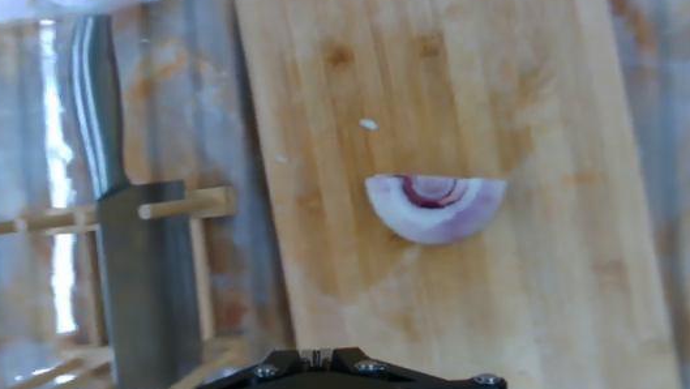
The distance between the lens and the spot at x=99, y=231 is 36.5 cm.
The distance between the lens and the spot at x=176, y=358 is 42.6 cm.
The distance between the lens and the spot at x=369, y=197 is 40.4 cm.
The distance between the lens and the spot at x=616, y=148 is 37.0 cm.
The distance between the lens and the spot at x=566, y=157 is 37.6 cm.
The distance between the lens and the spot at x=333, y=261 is 41.3 cm.
